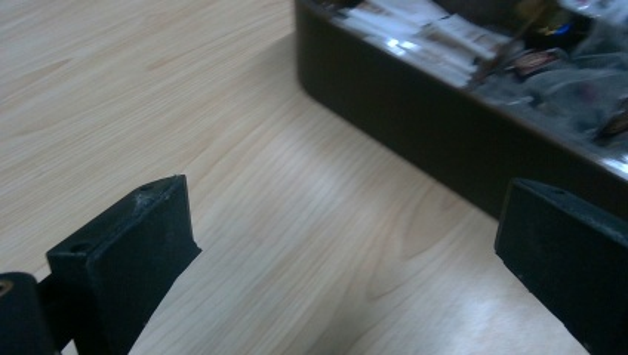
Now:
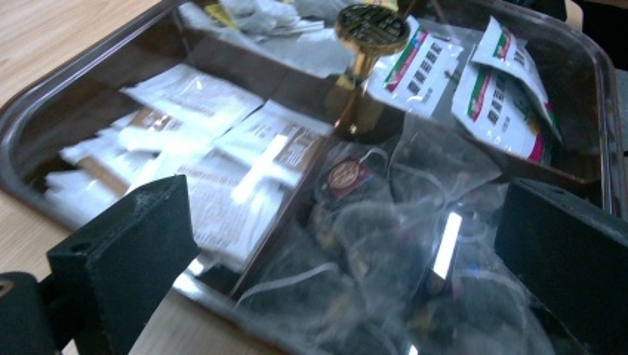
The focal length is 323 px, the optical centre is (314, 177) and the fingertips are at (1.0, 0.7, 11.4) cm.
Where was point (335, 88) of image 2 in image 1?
[523, 1]
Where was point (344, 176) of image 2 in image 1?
[531, 60]
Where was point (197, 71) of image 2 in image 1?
out of view
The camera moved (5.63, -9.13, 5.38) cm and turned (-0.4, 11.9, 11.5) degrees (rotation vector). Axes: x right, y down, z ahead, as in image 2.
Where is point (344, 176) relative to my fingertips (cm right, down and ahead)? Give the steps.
Same point in image 1: (531, 60)
Lens distortion: small
Corrected for the turn = (531, 60) rotated by (0.4, -11.9, -11.5) degrees = (421, 38)
Parallax in y = 38 − 176 = -138 px
Pixels from centre = 38 − 177 = -139 px
Depth = (focal length × move down − pixels from centre × move ahead) ÷ parallax = (323 × (-9.13) − (-139) × 5.38) ÷ (-138) = (-2948.99 − (-747.82)) ÷ (-138) = -2201.17 ÷ (-138) = 16.0 cm
Right of the camera = (x − centre x) × depth ÷ focal length = (344 − 314) × 16.0 ÷ 323 = 1.5 cm
Down from the camera = (y − centre y) × depth ÷ focal length = (176 − 177) × 16.0 ÷ 323 = 0.0 cm
Offset = (right, down, depth) − fingertips = (1.5, 0.0, 16.0) − (1.0, 0.7, 11.4) = (0.5, -0.7, 4.6) cm
Is that point where the fingertips would close? no
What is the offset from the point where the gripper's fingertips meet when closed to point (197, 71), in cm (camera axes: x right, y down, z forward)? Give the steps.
Same point in image 1: out of view, so can't triangulate
Estimated depth ≈ 20.7 cm
Right of the camera = (x − centre x) × depth ÷ focal length = (197 − 314) × 20.7 ÷ 323 = -7.5 cm
Down from the camera = (y − centre y) × depth ÷ focal length = (71 − 177) × 20.7 ÷ 323 = -6.8 cm
Offset = (right, down, depth) − fingertips = (-7.5, -6.8, 20.7) − (1.0, 0.7, 11.4) = (-8.5, -7.5, 9.3) cm
Is that point where the fingertips would close? no
